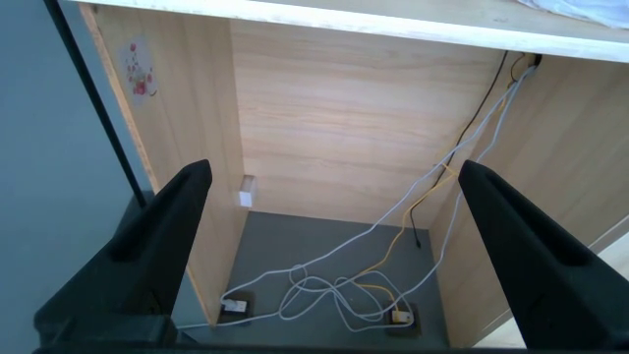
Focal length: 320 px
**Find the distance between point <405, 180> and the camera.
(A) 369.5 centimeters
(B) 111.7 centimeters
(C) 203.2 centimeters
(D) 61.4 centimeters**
(B)

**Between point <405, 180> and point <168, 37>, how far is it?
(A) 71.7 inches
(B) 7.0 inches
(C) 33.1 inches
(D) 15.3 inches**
(C)

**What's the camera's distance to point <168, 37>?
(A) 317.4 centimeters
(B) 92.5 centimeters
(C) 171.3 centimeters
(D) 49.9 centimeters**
(D)

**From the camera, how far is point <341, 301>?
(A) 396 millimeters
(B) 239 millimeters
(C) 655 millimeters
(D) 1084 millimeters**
(D)

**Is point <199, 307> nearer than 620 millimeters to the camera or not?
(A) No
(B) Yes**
(A)

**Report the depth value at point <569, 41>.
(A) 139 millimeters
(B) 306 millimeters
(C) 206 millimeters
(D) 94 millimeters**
(B)

